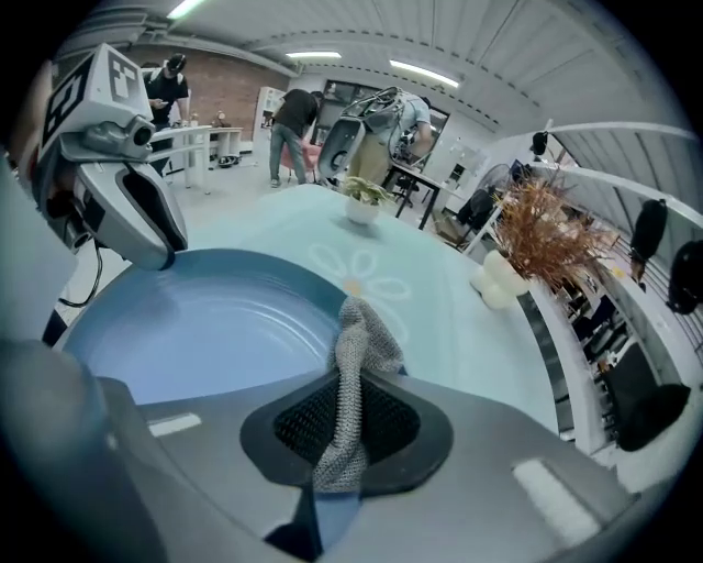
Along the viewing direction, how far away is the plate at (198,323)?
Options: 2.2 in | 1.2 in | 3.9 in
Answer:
3.9 in
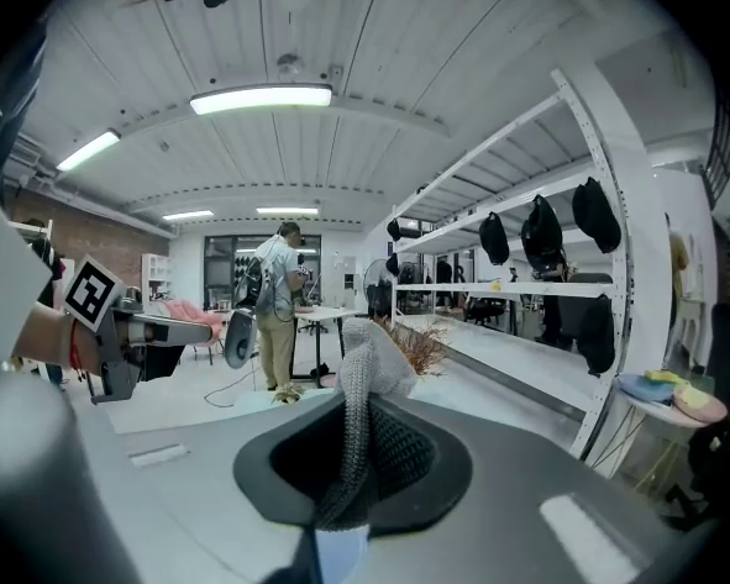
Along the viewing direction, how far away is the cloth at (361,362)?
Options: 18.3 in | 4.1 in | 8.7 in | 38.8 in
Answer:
4.1 in
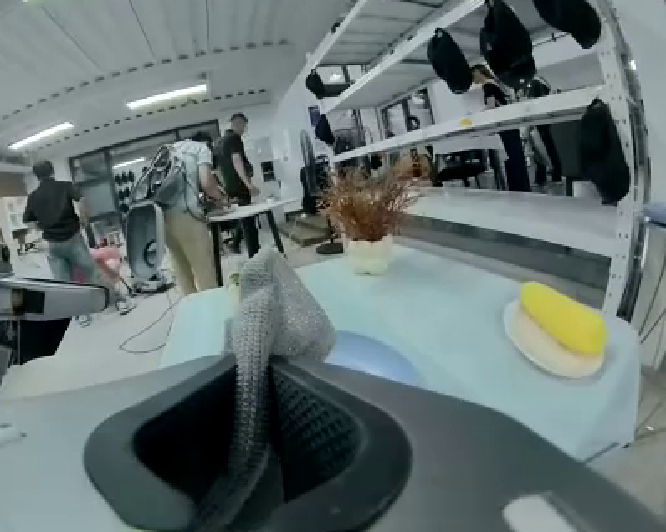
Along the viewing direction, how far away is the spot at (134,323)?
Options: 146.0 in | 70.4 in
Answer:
70.4 in
